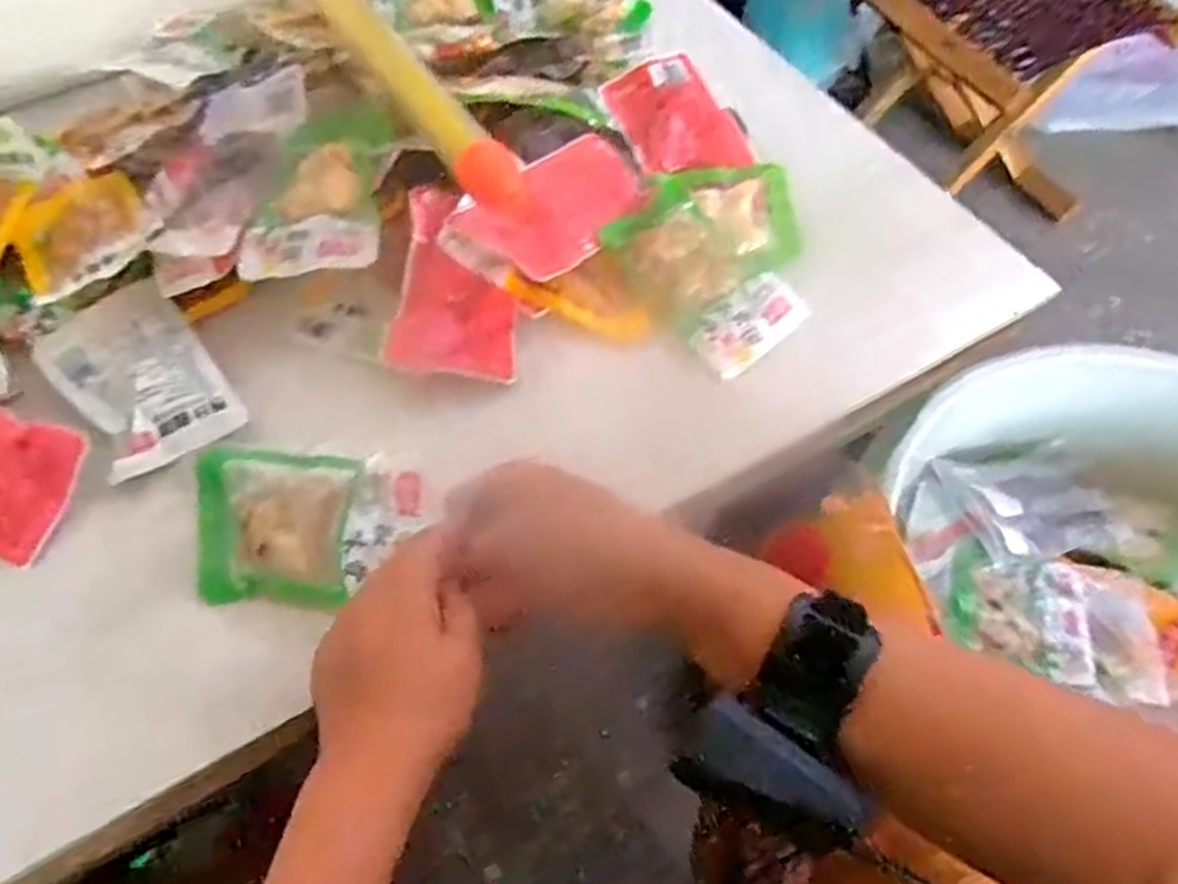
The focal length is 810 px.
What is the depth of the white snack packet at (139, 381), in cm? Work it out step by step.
Endpoints: (89, 306), (183, 456)
True span: about 10.4 cm
Span in the image = sqrt((183 - 89)^2 + (456 - 306)^2) = 177 px
Depth = focal length * true span / span in the image = 810 * 10.4 / 177 = 47.6 cm
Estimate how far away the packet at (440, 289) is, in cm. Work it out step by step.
Endpoints: (435, 187), (435, 373)
True span: about 11.5 cm
Span in the image = 373 - 187 = 186 px
Depth = focal length * true span / span in the image = 810 * 11.5 / 186 = 50.1 cm
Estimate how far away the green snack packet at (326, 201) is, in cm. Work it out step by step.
Endpoints: (328, 109), (327, 269)
True span: about 9.9 cm
Span in the image = sqrt((328 - 327)^2 + (269 - 109)^2) = 160 px
Depth = focal length * true span / span in the image = 810 * 9.9 / 160 = 50.1 cm
